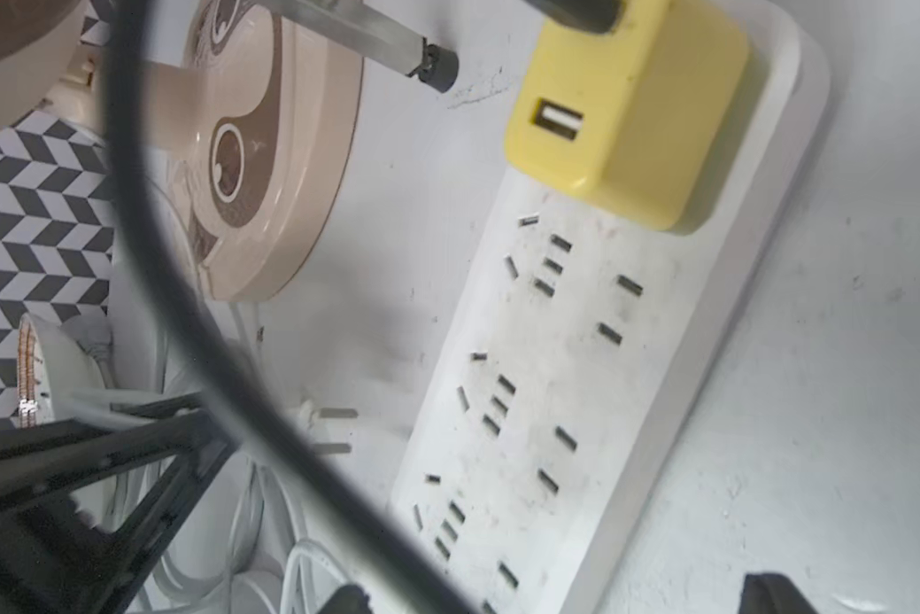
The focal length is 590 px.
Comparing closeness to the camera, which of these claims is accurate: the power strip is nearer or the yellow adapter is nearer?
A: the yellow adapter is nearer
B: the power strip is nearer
A
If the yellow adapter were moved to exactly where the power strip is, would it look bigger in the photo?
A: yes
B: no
B
